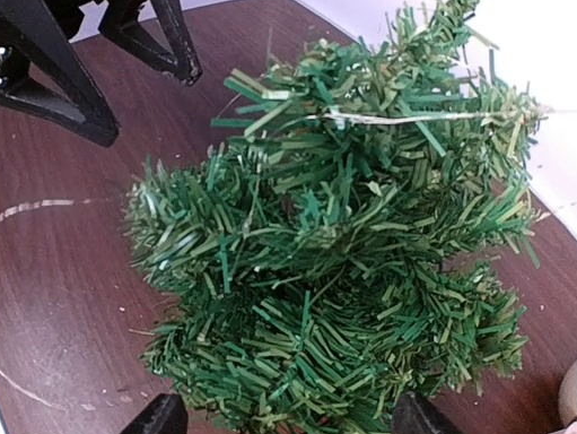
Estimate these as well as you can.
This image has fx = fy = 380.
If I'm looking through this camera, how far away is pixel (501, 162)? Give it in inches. 4.3 in
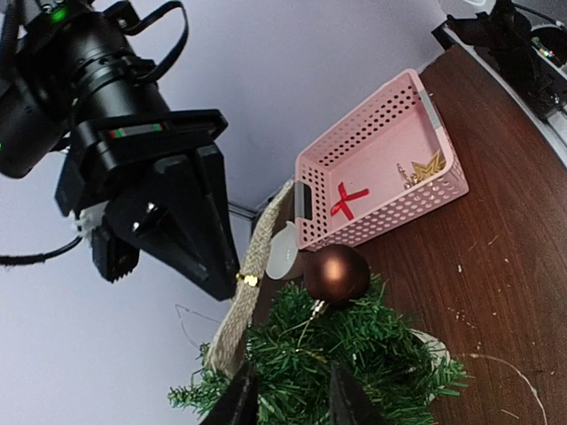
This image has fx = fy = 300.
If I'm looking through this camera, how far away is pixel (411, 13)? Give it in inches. 17.4 in
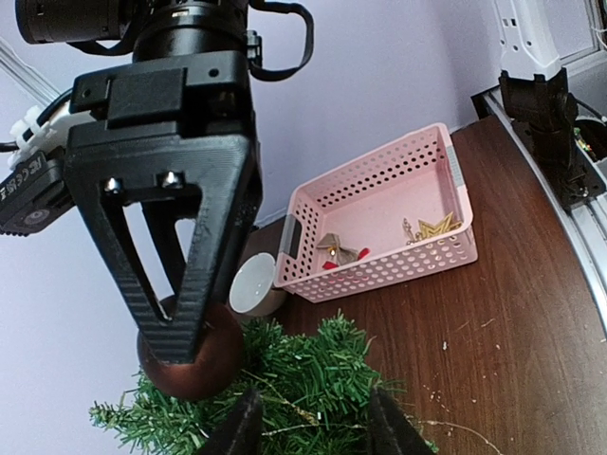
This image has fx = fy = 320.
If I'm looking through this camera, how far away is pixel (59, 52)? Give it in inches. 18.3 in
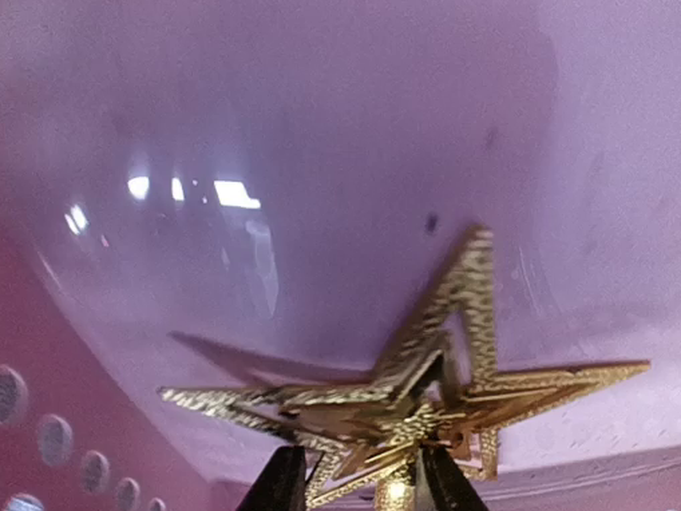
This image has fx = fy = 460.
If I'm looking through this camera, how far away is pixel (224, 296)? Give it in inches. 2.6 in
